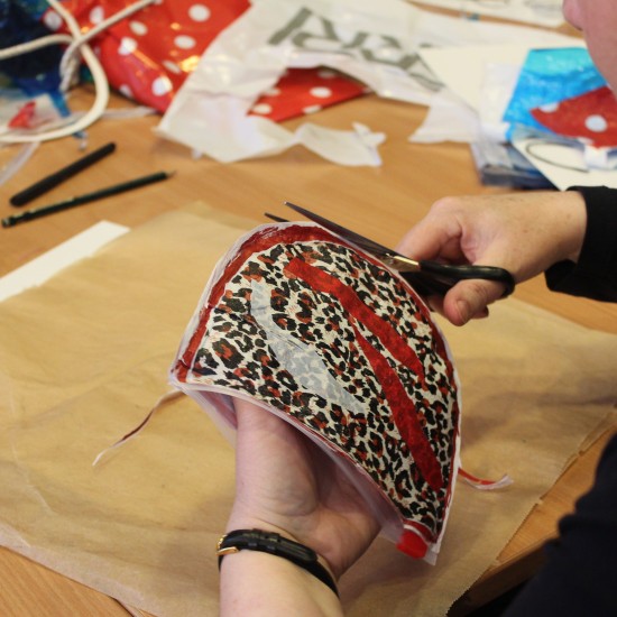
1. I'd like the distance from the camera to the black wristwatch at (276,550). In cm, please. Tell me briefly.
Somewhere near 58.1 centimeters.
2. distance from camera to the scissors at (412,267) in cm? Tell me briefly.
About 68.6 centimeters from the camera.
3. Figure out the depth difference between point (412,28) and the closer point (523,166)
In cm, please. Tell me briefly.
Looks like 22.9 centimeters.
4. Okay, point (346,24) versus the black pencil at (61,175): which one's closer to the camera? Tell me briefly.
The nearer one is the black pencil at (61,175).
